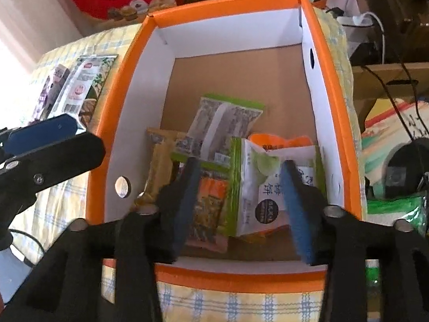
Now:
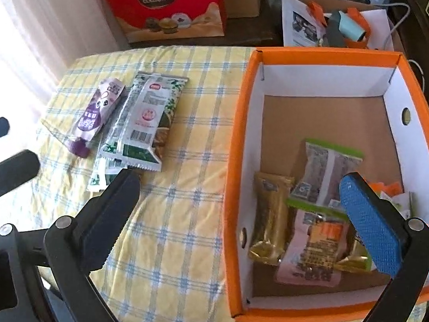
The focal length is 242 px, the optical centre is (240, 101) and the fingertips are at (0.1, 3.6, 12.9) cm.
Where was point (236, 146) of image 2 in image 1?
[112, 99]
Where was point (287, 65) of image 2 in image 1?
[182, 24]
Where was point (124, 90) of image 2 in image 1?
[66, 73]
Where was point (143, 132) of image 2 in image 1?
[73, 105]
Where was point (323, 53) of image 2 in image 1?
[215, 5]
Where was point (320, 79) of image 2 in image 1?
[223, 33]
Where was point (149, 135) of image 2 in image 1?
[77, 106]
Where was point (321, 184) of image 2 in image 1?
[204, 137]
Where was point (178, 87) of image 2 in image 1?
[106, 63]
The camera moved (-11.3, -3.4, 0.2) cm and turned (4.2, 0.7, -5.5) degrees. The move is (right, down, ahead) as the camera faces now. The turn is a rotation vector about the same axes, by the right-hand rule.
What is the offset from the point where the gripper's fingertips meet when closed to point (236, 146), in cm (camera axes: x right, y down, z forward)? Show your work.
Match in image 1: (112, 99)
Lens distortion: too large to triangulate
Depth: about 19.0 cm
Right of the camera = (x - centre x) * depth / focal length = (236 - 240) * 19.0 / 242 = -0.3 cm
Down from the camera = (y - centre y) * depth / focal length = (146 - 101) * 19.0 / 242 = 3.5 cm
From the fingertips = (right, down, depth) - fingertips = (-0.3, 3.5, 19.0) - (0.1, 3.6, 12.9) = (-0.4, -0.1, 6.1) cm
Between the fingers? no
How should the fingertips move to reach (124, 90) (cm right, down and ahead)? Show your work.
Match in image 1: (66, 73)
Lens distortion: too large to triangulate
Depth: about 31.4 cm
Right of the camera: about -16.3 cm
Down from the camera: about -1.5 cm
From the fingertips = (right, down, depth) - fingertips = (-16.3, -1.5, 31.4) - (0.1, 3.6, 12.9) = (-16.4, -5.1, 18.5) cm
Between the fingers? no
